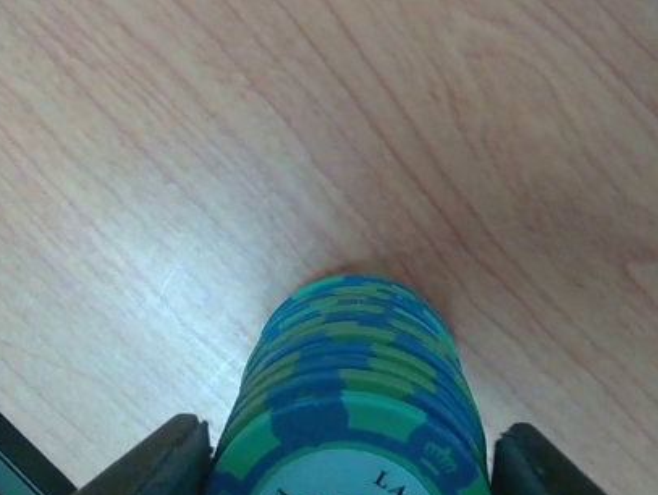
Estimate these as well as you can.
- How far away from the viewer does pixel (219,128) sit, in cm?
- 13.2 cm
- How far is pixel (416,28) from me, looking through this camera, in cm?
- 12.4 cm
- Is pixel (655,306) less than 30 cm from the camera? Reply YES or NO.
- YES
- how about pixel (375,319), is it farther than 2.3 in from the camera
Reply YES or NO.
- YES
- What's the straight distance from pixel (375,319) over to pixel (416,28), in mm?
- 60 mm
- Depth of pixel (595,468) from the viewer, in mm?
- 135 mm
